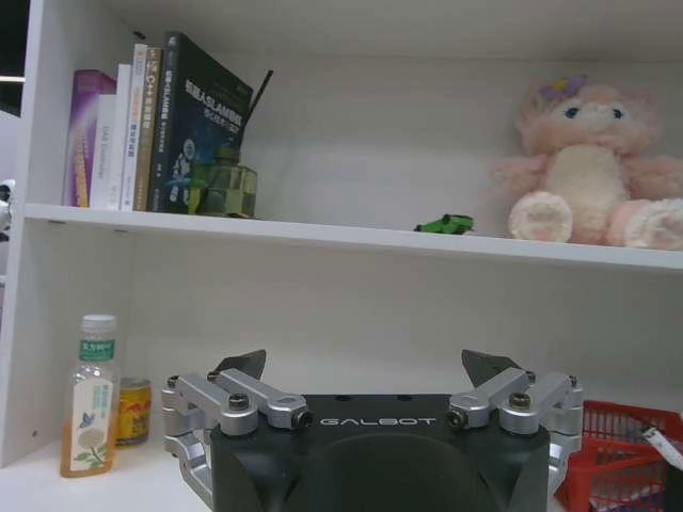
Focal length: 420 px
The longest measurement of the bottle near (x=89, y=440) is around 20.6 cm.
